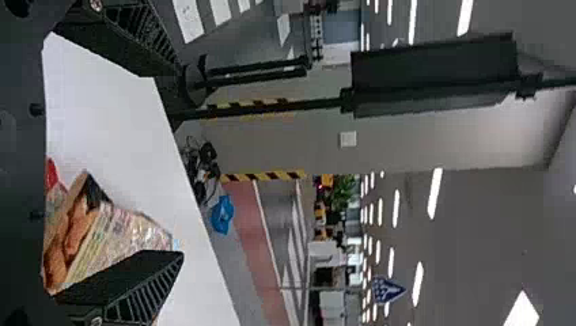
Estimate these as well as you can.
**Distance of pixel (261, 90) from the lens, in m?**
2.385 metres

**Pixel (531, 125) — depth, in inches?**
84.3 inches

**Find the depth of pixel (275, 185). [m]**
4.875 metres

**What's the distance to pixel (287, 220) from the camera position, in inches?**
223.0 inches

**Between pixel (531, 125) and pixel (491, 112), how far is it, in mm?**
325 millimetres

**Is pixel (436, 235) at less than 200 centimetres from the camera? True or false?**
false

